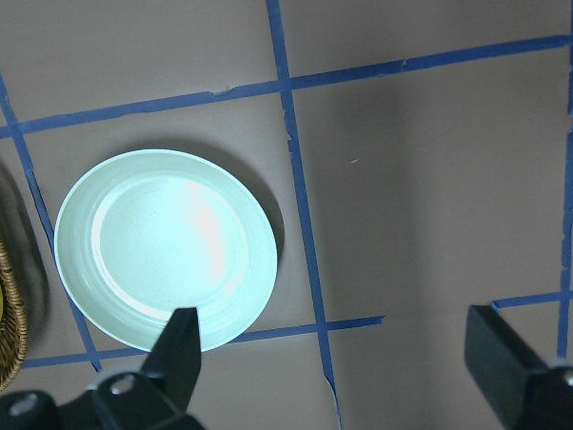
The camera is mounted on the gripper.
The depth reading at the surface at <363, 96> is 0.37 m.
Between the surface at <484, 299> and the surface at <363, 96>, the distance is 0.23 m.
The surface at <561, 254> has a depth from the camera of 0.41 m.
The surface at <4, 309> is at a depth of 0.43 m.
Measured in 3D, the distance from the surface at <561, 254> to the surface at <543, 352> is 0.11 m.
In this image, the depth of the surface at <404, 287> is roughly 0.43 m.
